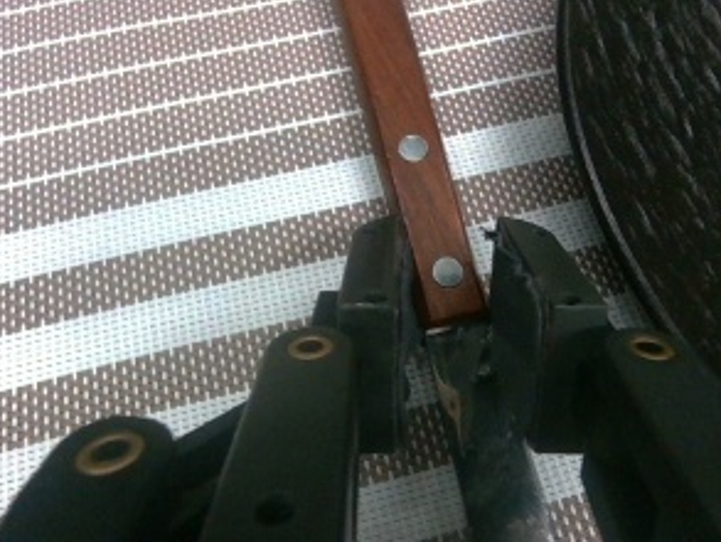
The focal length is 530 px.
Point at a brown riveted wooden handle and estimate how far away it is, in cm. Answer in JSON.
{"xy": [397, 99], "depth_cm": 11.1}
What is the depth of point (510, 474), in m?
0.085
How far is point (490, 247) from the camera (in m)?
0.108
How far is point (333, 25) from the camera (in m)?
0.136
